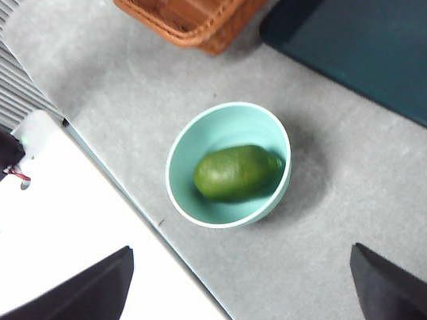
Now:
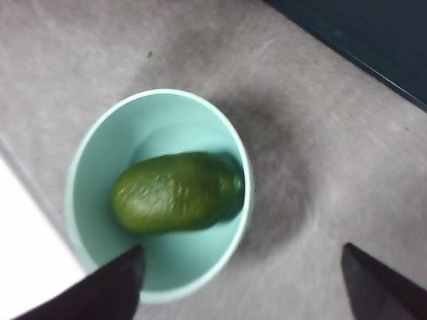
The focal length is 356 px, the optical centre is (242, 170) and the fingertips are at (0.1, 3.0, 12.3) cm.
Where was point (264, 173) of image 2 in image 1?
[295, 163]
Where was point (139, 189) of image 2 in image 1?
[215, 165]
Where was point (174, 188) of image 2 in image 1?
[239, 161]
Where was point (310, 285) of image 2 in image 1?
[332, 234]
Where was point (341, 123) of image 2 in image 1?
[347, 127]
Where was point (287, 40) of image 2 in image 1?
[309, 81]
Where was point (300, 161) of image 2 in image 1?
[321, 154]
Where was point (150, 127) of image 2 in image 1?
[219, 133]
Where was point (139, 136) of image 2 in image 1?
[210, 141]
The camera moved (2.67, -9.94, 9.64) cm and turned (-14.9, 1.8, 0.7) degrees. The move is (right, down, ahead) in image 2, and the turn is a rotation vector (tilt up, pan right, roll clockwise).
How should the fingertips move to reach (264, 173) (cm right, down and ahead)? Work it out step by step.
Match in image 1: (295, 163)
Lens distortion: small
Without the rotation = (295, 163) rotated by (14.9, -1.8, -0.7) degrees = (285, 67)
Shift in y = 67 - 173 = -106 px
Pixels from centre = 67 - 170 = -103 px
Depth = (focal length · move down - pixels from centre · move ahead) / shift = (356 · (-9.94) - (-103) · 9.64) / (-106) = (-3538.64 - (-992.92)) / (-106) = -2545.72 / (-106) = 24.0 cm
Right of the camera = (x - centre x) · depth / focal length = (264 - 242) · 24.0 / 356 = 1.5 cm
Down from the camera = (y - centre y) · depth / focal length = (173 - 170) · 24.0 / 356 = 0.2 cm
From the fingertips = (right, down, depth) - fingertips = (1.5, 0.2, 24.0) - (0.1, 3.0, 12.3) = (1.4, -2.8, 11.7) cm
Between the fingers? no
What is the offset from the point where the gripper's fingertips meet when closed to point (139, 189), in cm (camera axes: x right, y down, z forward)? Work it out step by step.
Match in image 1: (215, 165)
Lens distortion: small
Without the rotation = (215, 165) rotated by (14.9, -1.8, -0.7) degrees = (202, 70)
Shift in y = 70 - 189 = -119 px
Pixels from centre = 70 - 170 = -100 px
Depth = (focal length · move down - pixels from centre · move ahead) / shift = (356 · (-9.94) - (-100) · 9.64) / (-119) = (-3538.64 - (-964)) / (-119) = -2574.64 / (-119) = 21.6 cm
Right of the camera = (x - centre x) · depth / focal length = (139 - 242) · 21.6 / 356 = -6.2 cm
Down from the camera = (y - centre y) · depth / focal length = (189 - 170) · 21.6 / 356 = 1.2 cm
From the fingertips = (right, down, depth) - fingertips = (-6.2, 1.2, 21.6) - (0.1, 3.0, 12.3) = (-6.3, -1.8, 9.3) cm
Between the fingers? no
